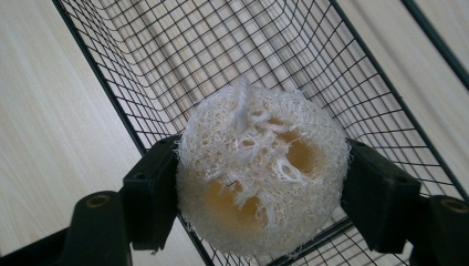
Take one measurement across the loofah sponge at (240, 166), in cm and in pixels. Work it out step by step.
Real size ≈ 5.1 cm
Edge pixels: (178, 150), (340, 193)
Size in pixels = √((340 − 178)² + (193 − 150)²) = 168 px
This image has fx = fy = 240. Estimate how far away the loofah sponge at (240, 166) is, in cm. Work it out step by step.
Depth = focal length × real size / size in pixels = 240 × 5.1 / 168 = 7.3 cm
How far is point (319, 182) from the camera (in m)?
0.070
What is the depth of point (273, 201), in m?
0.071
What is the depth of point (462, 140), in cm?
20.6
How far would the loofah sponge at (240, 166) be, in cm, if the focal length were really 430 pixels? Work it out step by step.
Depth = focal length × real size / size in pixels = 430 × 5.1 / 168 = 13.1 cm
